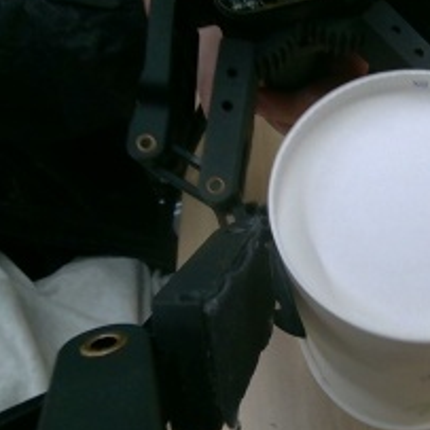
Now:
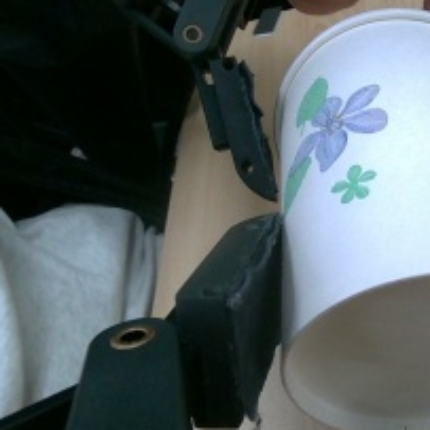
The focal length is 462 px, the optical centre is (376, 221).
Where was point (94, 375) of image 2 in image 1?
on the gripper
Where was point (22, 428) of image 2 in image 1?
on the gripper
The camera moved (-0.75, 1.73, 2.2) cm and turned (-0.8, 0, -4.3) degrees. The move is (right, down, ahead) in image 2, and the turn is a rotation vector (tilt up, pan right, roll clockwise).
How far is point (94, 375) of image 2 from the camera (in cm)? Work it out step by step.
Same point in image 1: it moves with the camera, so can't triangulate
Depth by eye ≈ 5.8 cm
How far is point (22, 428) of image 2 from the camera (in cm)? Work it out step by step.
Same point in image 1: it moves with the camera, so can't triangulate
Depth by eye ≈ 6.2 cm
